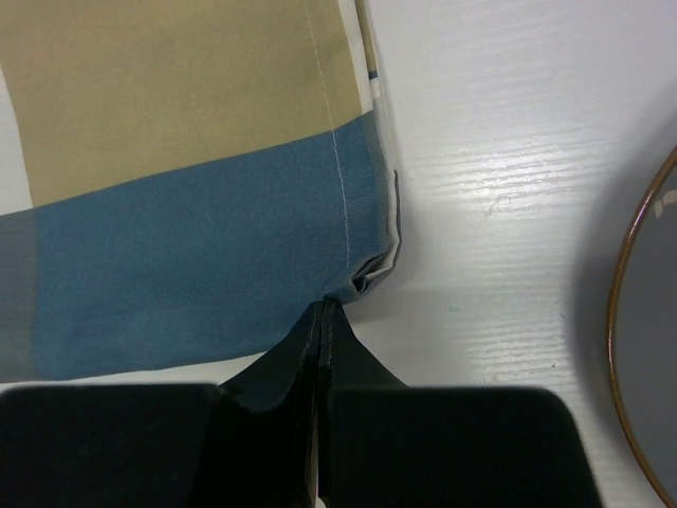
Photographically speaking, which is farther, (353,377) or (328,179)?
(328,179)

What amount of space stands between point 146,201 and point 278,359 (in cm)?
13.9

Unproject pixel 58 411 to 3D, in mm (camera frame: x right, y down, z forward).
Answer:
(-23, 12, 33)

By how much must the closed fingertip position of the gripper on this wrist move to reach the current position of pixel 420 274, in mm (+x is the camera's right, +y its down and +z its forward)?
(39, -12, 28)

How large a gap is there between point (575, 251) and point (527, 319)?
33 mm

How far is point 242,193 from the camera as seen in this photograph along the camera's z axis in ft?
0.607

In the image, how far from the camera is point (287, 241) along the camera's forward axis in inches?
7.13

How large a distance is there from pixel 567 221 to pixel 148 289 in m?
0.187

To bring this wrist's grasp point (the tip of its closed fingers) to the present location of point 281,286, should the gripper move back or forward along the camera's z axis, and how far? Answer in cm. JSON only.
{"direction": "forward", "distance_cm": 3.5}

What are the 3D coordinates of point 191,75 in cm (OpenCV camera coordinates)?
(-6.7, -8.1, 18.6)

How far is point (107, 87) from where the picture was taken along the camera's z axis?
7.73 inches

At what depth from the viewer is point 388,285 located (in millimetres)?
180

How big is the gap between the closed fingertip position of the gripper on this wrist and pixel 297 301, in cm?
3.7

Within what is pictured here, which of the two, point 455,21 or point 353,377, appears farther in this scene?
point 455,21

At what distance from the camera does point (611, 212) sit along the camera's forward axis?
0.525 ft

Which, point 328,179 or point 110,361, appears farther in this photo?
point 110,361

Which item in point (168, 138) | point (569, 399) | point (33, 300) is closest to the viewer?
point (569, 399)

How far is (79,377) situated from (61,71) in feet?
0.503

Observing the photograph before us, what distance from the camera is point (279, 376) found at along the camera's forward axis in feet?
0.273

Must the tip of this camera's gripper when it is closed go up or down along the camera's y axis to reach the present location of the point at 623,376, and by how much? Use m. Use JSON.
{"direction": "down", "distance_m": 0.025}

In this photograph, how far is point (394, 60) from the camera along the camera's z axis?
0.563 feet

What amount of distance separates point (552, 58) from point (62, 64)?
0.222 m

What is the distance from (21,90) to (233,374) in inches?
7.02

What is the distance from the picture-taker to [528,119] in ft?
0.536

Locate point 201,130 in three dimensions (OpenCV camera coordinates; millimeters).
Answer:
(-63, -57, 187)

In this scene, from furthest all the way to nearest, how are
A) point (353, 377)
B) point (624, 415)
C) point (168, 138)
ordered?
point (168, 138)
point (624, 415)
point (353, 377)

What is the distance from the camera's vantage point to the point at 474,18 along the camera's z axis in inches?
6.47
